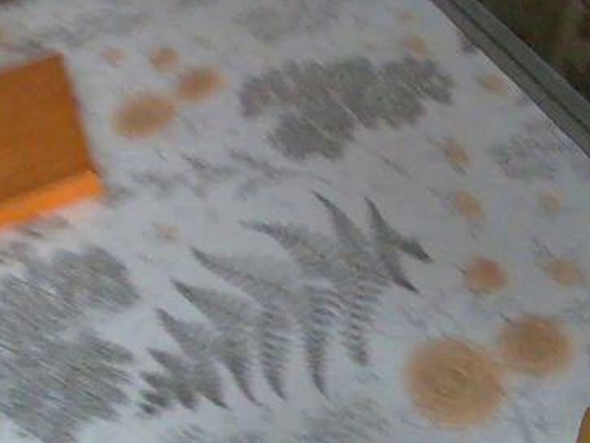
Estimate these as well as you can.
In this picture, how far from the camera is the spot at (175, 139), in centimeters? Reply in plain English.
The spot at (175, 139) sits 37.8 cm from the camera.

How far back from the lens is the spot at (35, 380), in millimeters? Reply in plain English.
Seen from the camera, the spot at (35, 380) lies at a depth of 293 mm.

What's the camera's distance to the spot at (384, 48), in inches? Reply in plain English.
Measured from the camera, the spot at (384, 48) is 16.4 in away.

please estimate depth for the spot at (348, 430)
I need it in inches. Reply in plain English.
The distance between the lens and the spot at (348, 430) is 10.8 in.

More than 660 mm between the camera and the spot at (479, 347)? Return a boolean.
false

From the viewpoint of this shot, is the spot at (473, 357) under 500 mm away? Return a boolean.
true

